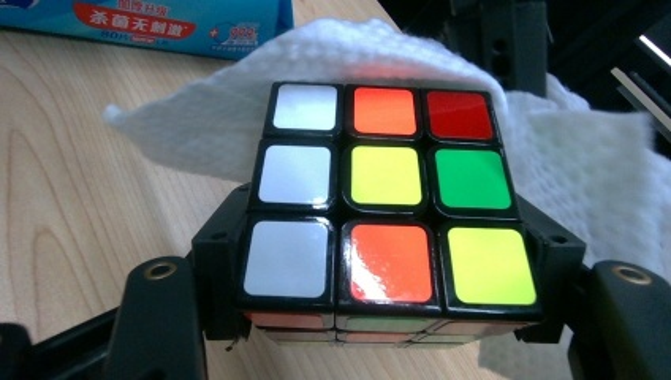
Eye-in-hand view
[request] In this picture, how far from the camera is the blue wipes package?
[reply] 225 mm
